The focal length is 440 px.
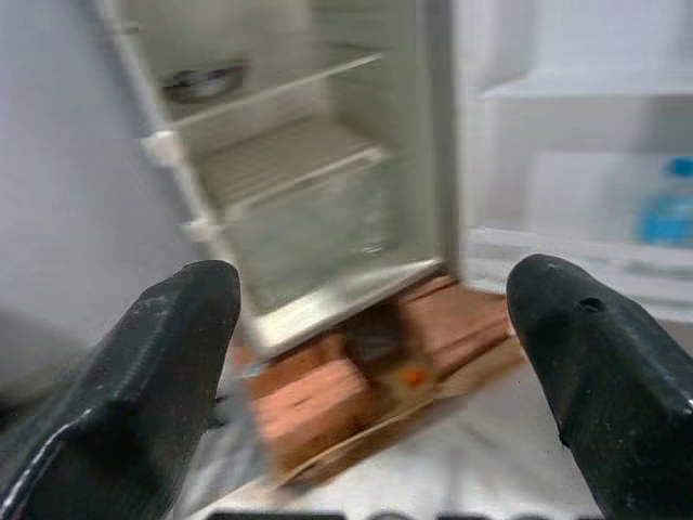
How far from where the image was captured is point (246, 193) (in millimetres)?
781

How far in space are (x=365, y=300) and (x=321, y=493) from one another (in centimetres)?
38.0

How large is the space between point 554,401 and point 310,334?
2.601 feet

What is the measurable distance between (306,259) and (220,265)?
79.8 centimetres

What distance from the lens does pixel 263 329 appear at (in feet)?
2.83

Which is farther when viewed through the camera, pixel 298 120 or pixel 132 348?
pixel 298 120

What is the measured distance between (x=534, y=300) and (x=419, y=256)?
86.2cm

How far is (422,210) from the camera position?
0.89 m

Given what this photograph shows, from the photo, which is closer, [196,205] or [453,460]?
[196,205]

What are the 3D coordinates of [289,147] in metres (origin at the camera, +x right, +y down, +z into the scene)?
(-0.120, -0.223, 0.889)

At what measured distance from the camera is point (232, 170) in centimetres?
85.5

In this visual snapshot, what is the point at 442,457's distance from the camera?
0.86 meters

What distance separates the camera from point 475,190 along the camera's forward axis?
0.69 metres

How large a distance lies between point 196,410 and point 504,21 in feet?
2.11

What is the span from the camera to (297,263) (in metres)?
0.88

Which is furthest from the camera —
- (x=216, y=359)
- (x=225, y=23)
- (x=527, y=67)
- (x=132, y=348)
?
(x=225, y=23)

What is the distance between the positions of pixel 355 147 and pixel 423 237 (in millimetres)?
235

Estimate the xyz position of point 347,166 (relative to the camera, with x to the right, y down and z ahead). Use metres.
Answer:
(-0.004, -0.172, 0.823)

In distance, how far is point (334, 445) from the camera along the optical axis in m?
0.88

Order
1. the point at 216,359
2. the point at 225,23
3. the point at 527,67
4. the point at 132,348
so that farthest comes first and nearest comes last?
the point at 225,23, the point at 527,67, the point at 216,359, the point at 132,348

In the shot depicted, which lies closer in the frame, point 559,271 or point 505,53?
point 559,271

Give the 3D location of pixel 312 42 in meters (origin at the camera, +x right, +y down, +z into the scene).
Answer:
(-0.078, -0.458, 0.934)

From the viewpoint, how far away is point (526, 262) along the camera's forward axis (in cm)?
10.0
